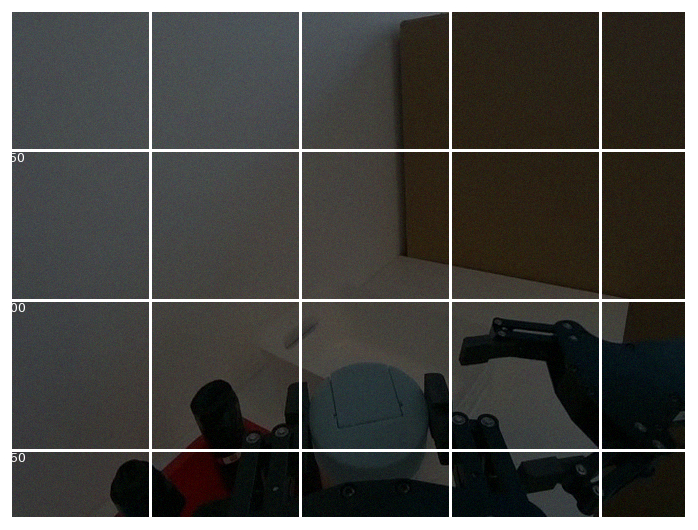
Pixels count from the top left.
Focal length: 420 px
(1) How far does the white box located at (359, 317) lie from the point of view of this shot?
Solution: Approx. 69.0 cm
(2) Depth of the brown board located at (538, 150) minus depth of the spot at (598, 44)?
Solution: Approx. 10.9 cm
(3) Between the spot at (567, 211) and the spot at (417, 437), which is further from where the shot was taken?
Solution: The spot at (567, 211)
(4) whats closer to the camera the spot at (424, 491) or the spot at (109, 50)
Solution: The spot at (424, 491)
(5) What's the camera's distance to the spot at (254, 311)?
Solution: Approx. 65.9 cm
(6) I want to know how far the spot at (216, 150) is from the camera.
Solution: Approx. 55.1 cm
